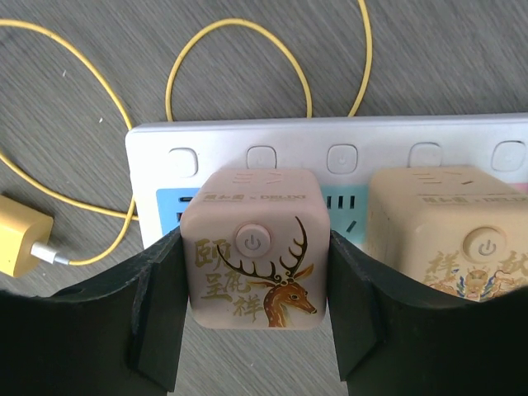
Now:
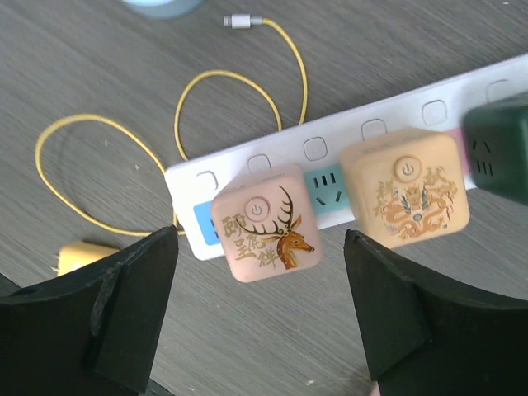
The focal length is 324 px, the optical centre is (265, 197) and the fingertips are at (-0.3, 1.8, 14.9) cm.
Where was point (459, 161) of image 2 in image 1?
out of view
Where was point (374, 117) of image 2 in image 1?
[433, 140]
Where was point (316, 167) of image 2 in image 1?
[335, 183]
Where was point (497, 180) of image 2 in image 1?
out of view
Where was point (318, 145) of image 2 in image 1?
[347, 155]
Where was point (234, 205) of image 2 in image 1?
[221, 225]
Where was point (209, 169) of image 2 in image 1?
[191, 146]
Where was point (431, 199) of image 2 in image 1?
[496, 290]
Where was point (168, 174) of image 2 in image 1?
[133, 137]
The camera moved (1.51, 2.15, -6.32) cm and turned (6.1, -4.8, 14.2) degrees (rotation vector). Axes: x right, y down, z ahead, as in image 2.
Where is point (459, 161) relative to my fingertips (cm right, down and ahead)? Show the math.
In image 1: out of view, so can't triangulate
Estimated depth ≈ 16.9 cm
Right of the camera ≈ 10.3 cm
Down from the camera ≈ -1.9 cm
From the fingertips = (right, down, depth) - fingertips = (10.3, -1.9, 16.9) - (-0.3, 1.8, 14.9) = (10.6, -3.7, 2.0) cm
Is that point where the fingertips would close? no
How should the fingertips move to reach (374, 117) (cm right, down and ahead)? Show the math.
In image 1: (433, 140)
Lens distortion: small
Without the rotation = (433, 140) rotated by (-6.1, 4.8, -14.2) degrees = (449, 129)
Shift in x = 449 - 374 = 75 px
Pixels from centre = 449 - 265 = 184 px
Depth = (focal length * move right - pixels from centre * move ahead) / shift = (324 * 1.51 - 184 * (-6.32)) / 75 = (489.24 - (-1162.88)) / 75 = 1652.12 / 75 = 22.0 cm
Right of the camera = (x - centre x) * depth / focal length = (374 - 265) * 22.0 / 324 = 7.4 cm
Down from the camera = (y - centre y) * depth / focal length = (117 - 197) * 22.0 / 324 = -5.4 cm
From the fingertips = (right, down, depth) - fingertips = (7.4, -5.4, 22.0) - (-0.3, 1.8, 14.9) = (7.7, -7.2, 7.1) cm
Is that point where the fingertips would close? no
